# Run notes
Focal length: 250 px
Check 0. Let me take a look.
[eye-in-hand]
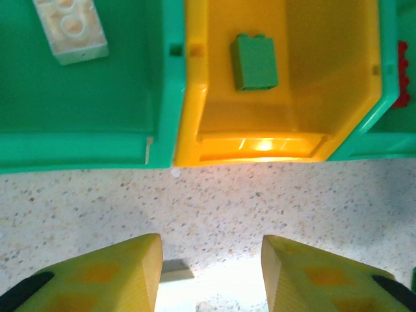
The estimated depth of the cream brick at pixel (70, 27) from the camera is 15 cm.
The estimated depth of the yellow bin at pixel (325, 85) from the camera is 19 cm.
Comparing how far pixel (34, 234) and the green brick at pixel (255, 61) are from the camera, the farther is the green brick at pixel (255, 61).
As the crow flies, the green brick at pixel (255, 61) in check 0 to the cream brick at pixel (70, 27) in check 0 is 13 cm.
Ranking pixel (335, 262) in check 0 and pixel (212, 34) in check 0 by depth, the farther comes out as pixel (212, 34) in check 0.
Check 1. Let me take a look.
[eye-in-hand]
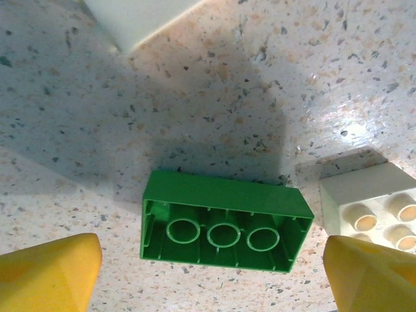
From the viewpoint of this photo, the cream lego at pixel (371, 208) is 10 cm away.
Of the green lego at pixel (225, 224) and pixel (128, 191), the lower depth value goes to the green lego at pixel (225, 224).
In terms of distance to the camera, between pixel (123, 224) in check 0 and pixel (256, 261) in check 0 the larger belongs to pixel (256, 261) in check 0.
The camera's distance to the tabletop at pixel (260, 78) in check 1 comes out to 9 cm.
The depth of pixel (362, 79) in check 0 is 16 cm.
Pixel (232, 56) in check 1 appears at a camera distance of 9 cm.
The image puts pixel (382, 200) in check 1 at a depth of 10 cm.
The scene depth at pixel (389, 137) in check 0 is 20 cm.
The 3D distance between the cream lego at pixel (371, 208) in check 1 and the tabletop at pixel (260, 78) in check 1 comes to 7 cm.
